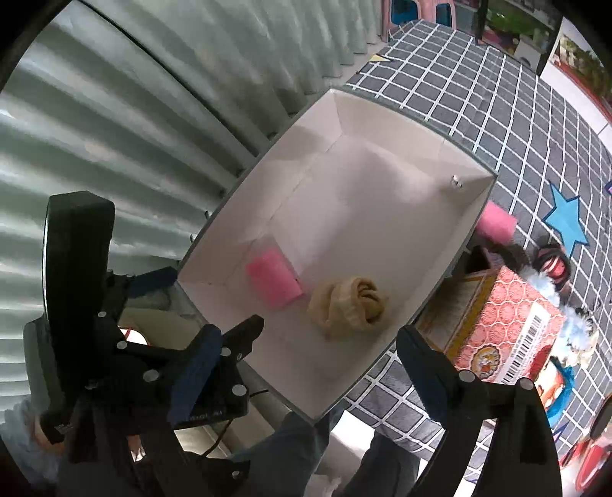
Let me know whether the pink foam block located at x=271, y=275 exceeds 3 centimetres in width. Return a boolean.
true
